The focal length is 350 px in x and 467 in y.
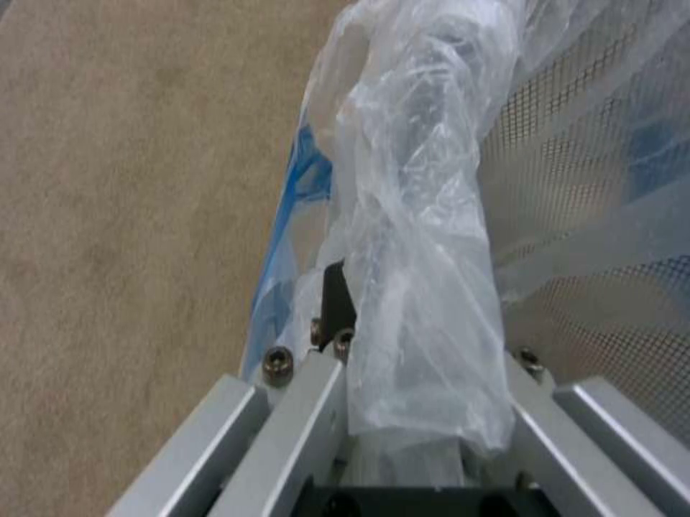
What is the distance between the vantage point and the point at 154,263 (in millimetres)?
466

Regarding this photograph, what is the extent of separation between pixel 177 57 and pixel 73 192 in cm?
21.4

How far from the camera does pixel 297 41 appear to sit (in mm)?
572

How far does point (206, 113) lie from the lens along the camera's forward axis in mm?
526

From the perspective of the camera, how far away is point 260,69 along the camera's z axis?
0.551 m

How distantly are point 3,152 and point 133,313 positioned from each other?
0.890ft

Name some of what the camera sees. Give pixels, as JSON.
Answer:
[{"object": "trash bin", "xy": [430, 179]}]

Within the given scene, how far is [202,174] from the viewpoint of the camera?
0.502 metres

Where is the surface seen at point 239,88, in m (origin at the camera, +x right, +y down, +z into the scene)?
(-0.163, -0.201, 0.540)

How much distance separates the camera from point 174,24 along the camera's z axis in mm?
560

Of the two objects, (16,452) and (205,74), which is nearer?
(16,452)

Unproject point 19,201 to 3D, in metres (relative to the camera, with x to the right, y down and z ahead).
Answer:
(-0.448, -0.061, 0.473)

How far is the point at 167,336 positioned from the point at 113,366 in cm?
6.8

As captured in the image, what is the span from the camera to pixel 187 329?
0.450 m

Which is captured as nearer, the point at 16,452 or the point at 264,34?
the point at 16,452

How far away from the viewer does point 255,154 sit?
0.516 meters

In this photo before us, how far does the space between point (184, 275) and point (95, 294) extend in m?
0.113
